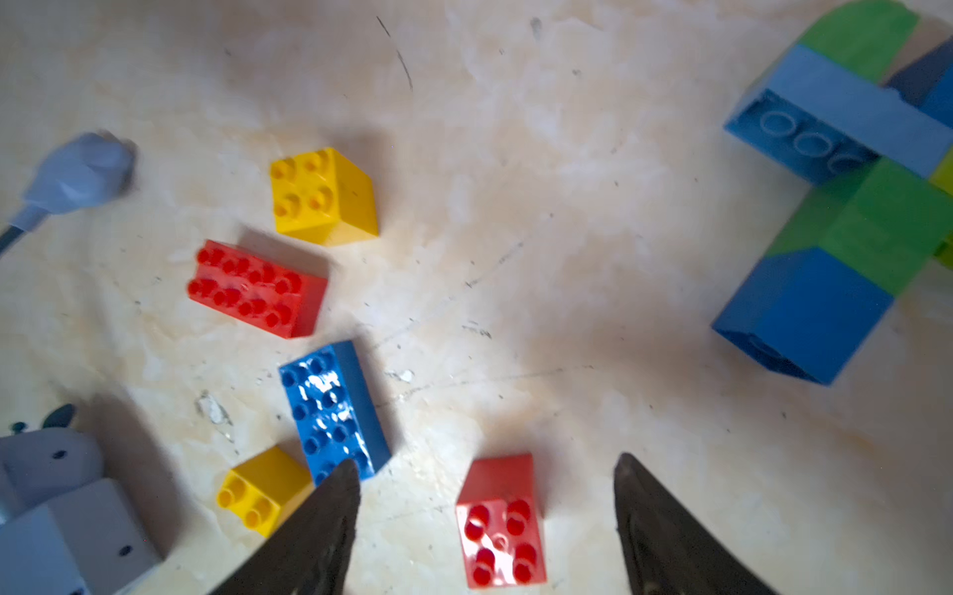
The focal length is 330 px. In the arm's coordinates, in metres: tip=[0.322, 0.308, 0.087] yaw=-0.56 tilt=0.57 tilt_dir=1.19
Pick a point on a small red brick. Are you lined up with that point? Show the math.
Small red brick: at (499, 521)
Spot straight below the gripper: (498, 414)
Offset right in the picture ≈ 0.003 m
Offset up in the picture ≈ -0.030 m
Picture right, in the arm's axes = (cos(yaw), sin(yaw)) = (cos(-0.56), sin(-0.56)) = (0.847, -0.531)
Picture up, in the arm's axes = (-sin(yaw), cos(yaw)) = (0.531, 0.847)
Move = offset right × picture right + offset up × picture up = 0.003 × (0.847, -0.531) + (-0.030) × (0.531, 0.847) = (-0.013, -0.027) m
Goal = tip + move = (0.322, 0.308) + (-0.013, -0.027) = (0.309, 0.281) m
Length of the move = √((-0.013)² + (-0.027)²) = 0.030 m
Lined up (within 0.02 m)? 0.030 ≥ 0.02, so no
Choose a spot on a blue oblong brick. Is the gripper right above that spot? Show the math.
Blue oblong brick: at (333, 407)
Spot straight below the gripper: (498, 414)
Offset right in the picture ≈ -0.077 m
Offset up in the picture ≈ 0.005 m
Picture right, in the arm's axes = (cos(yaw), sin(yaw)) = (cos(-0.56), sin(-0.56)) = (0.847, -0.531)
Picture up, in the arm's axes = (-sin(yaw), cos(yaw)) = (0.531, 0.847)
Move = offset right × picture right + offset up × picture up = -0.077 × (0.847, -0.531) + 0.005 × (0.531, 0.847) = (-0.063, 0.045) m
Goal = tip + move = (0.322, 0.308) + (-0.063, 0.045) = (0.259, 0.353) m
Length of the move = √((-0.063)² + 0.045²) = 0.077 m
Lined up (within 0.02 m)? 0.077 ≥ 0.02, so no
